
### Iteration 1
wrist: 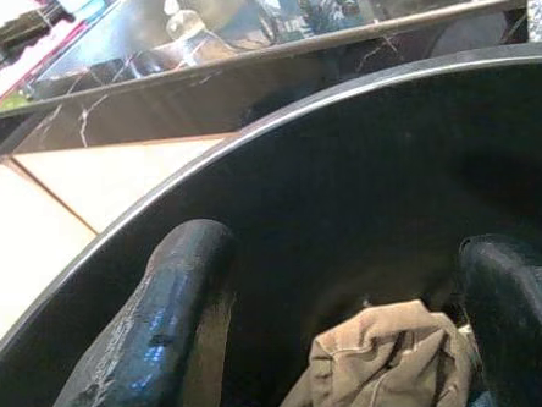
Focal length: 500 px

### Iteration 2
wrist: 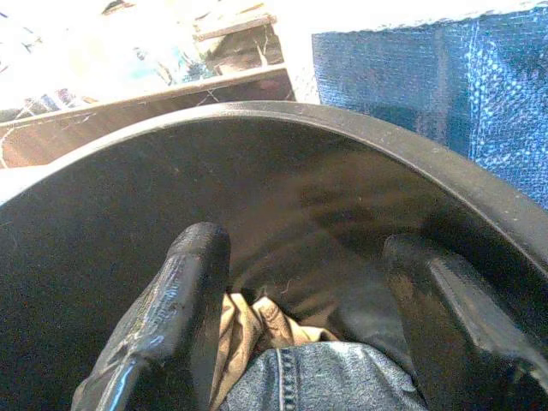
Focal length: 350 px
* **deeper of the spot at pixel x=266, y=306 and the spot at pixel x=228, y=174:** spot at pixel x=266, y=306
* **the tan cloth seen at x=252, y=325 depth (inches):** 11.1
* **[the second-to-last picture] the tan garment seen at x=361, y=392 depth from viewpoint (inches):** 9.9
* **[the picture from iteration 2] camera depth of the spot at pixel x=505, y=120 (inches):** 7.0
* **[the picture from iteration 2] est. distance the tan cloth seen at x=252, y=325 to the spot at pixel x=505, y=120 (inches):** 8.8
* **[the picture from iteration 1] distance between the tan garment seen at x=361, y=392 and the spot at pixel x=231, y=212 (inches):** 4.5
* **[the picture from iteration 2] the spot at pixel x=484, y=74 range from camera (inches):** 6.6
